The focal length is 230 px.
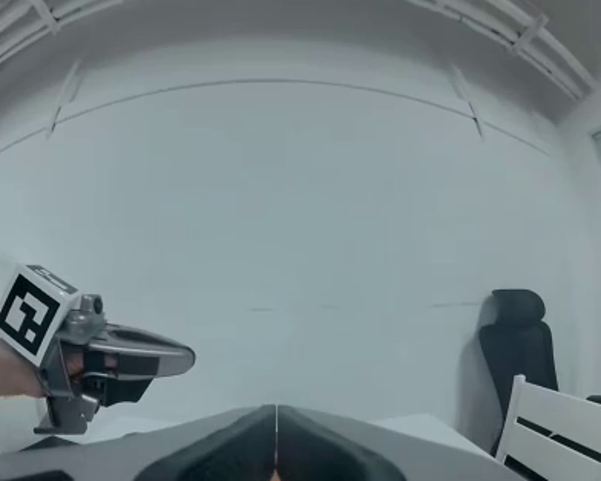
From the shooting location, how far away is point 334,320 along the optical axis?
79.8cm

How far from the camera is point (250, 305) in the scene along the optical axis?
78.0cm

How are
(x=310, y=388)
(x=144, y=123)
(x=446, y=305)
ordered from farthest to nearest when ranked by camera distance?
(x=144, y=123) > (x=446, y=305) > (x=310, y=388)

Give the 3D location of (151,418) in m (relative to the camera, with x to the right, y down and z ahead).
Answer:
(-0.577, 0.662, 0.613)

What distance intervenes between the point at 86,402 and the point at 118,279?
77.7 cm

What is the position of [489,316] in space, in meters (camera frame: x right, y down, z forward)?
(0.890, 0.309, 0.881)

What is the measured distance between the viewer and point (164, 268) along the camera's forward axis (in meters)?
0.780

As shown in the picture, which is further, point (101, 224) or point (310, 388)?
point (101, 224)

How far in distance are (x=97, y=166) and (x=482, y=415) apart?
2.178 meters

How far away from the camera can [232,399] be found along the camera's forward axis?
0.677 metres

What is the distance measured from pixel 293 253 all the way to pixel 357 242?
0.253 meters

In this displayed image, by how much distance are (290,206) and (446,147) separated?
0.885 m

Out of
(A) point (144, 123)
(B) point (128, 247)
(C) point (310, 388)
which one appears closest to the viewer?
(C) point (310, 388)

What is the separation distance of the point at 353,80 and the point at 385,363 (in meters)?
1.359

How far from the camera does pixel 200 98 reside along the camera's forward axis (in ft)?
3.321

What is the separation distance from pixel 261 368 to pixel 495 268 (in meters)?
1.162

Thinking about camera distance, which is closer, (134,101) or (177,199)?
(177,199)

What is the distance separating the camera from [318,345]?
0.766 m

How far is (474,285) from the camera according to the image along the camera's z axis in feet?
2.983

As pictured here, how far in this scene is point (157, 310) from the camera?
0.735 m

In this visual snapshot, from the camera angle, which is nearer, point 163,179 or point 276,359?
point 276,359

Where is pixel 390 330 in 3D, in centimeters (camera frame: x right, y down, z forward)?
(34.9, 33.1, 81.2)

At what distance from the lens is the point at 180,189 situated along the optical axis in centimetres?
87.2
